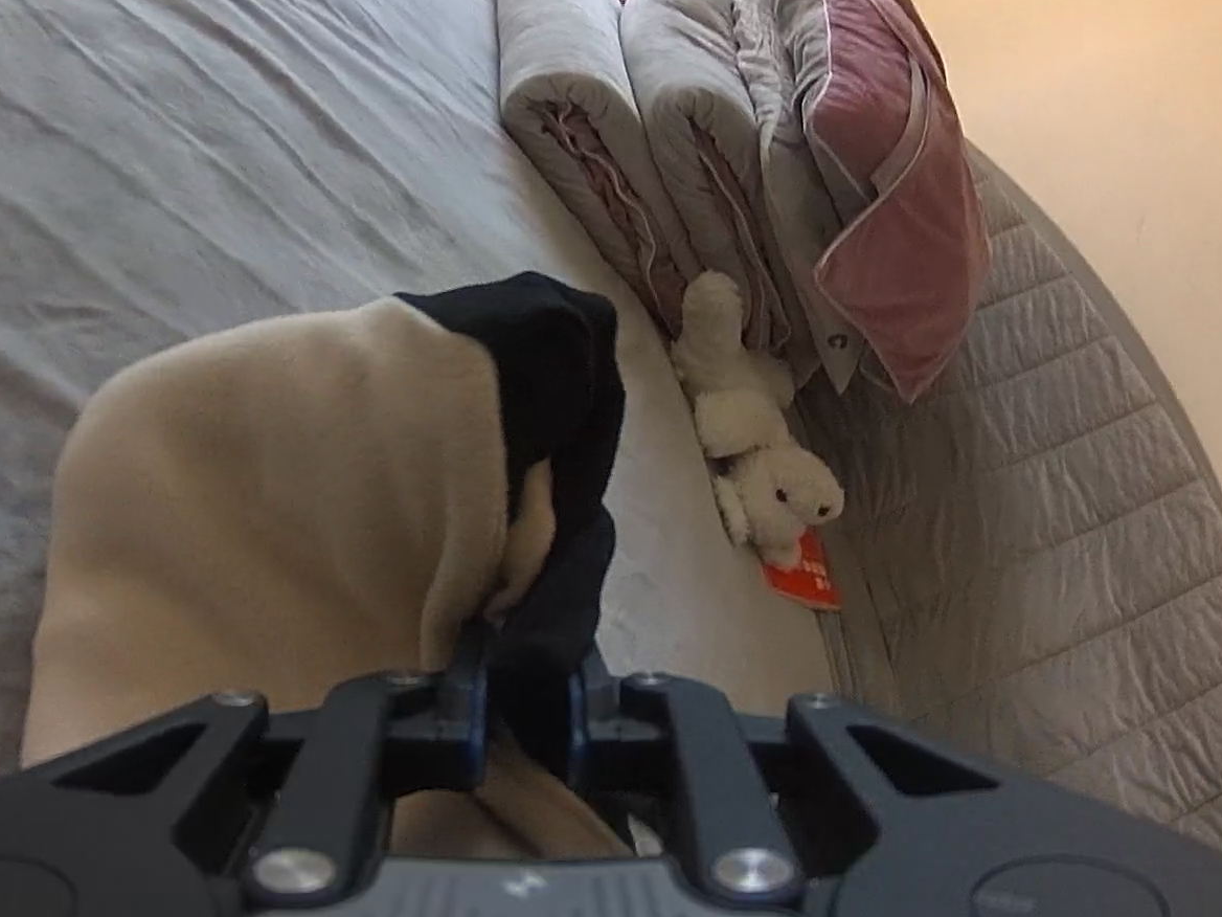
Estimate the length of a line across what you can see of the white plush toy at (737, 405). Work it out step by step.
Real span ≈ 30.3 cm
Edge pixels: (686, 291), (798, 540)
Span in pixels = sqrt((798 - 686)^2 + (540 - 291)^2) = 273 px
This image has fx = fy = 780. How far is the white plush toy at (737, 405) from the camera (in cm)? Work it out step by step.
Distance from the camera = focal length * real span / span in pixels = 780 * 30.3 / 273 = 86.6 cm
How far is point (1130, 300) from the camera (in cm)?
99.4
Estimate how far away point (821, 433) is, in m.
1.133
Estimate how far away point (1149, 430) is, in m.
0.873
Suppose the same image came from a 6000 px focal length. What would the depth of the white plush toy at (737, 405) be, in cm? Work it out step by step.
Distance from the camera = focal length * real span / span in pixels = 6000 * 30.3 / 273 = 665.9 cm
